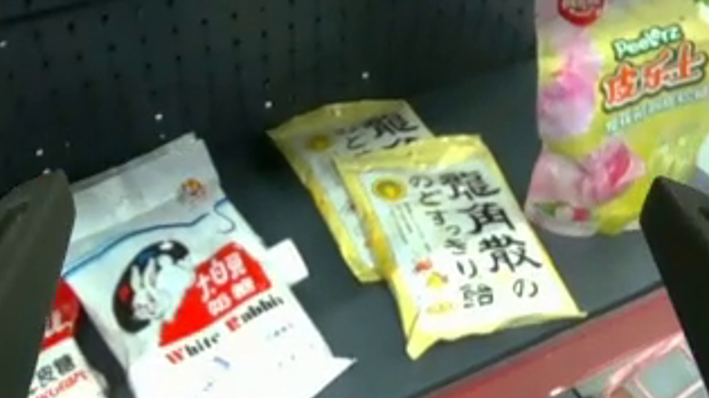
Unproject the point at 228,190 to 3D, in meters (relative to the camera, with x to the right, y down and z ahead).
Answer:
(-0.107, -0.007, 0.612)

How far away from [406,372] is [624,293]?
0.184 meters

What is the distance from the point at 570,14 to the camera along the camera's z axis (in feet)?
1.680

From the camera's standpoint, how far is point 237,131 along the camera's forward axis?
0.643 meters

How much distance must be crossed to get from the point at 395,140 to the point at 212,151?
0.518ft

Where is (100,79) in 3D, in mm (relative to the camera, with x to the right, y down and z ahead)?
(-193, -90, 549)

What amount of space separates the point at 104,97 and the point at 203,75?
0.265ft

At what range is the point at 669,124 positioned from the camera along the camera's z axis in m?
0.562

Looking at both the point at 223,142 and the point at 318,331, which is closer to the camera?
the point at 318,331

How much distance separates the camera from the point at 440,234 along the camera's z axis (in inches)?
21.77

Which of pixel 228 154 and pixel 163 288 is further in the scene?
pixel 228 154

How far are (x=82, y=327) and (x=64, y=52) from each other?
19.9cm

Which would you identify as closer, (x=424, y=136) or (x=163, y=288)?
(x=163, y=288)

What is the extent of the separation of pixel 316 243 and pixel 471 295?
0.127 meters

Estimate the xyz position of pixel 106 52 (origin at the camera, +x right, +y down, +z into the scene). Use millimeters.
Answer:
(-184, -108, 539)

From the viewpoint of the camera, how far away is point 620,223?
1.950 ft

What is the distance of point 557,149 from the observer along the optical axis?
1.821 feet

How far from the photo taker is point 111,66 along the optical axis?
0.547m

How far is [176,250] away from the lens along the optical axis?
0.499 m

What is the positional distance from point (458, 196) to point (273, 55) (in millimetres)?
192

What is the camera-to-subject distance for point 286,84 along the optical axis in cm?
63.8
